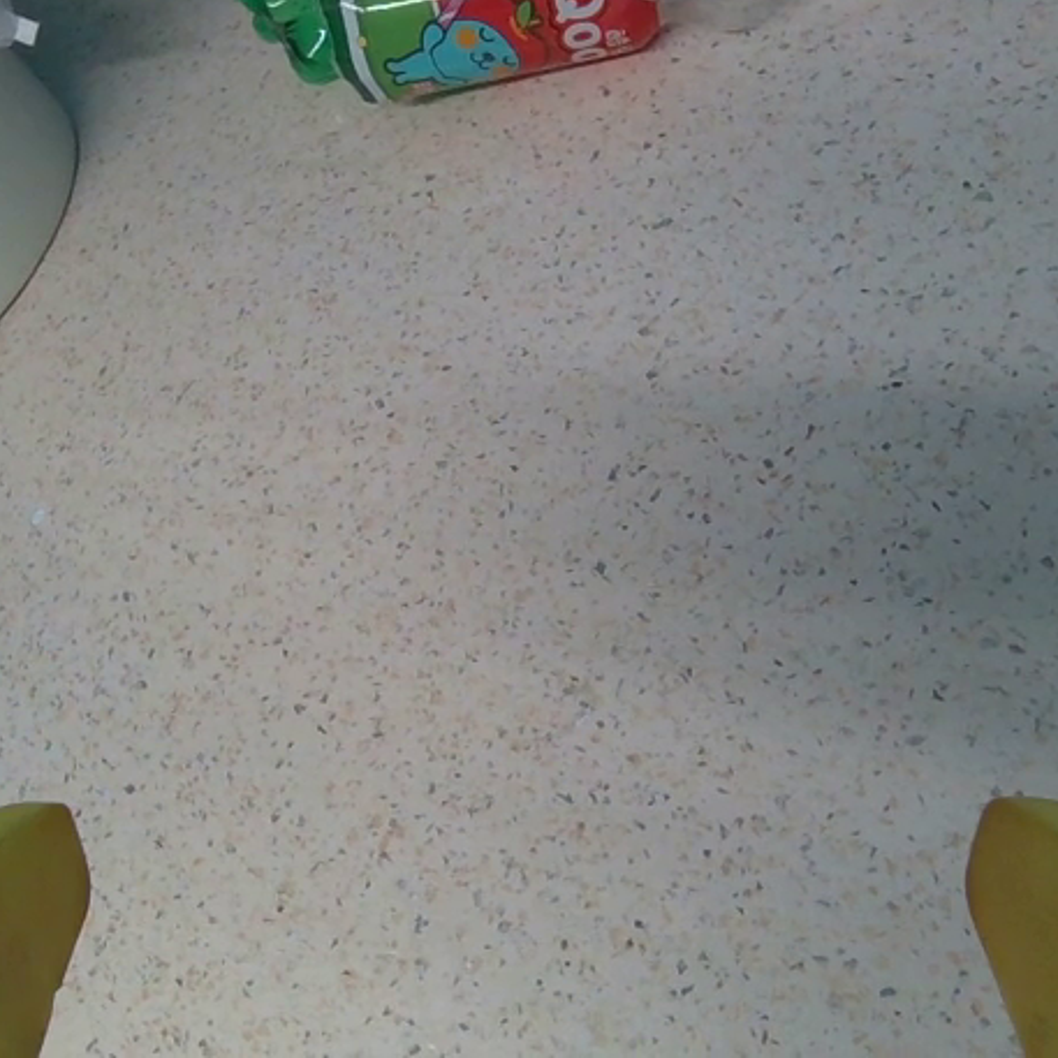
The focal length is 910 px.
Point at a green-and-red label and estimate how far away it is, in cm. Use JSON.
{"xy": [438, 17], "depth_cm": 33.1}
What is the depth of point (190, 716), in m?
0.314
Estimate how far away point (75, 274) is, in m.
0.444
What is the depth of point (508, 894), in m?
0.250
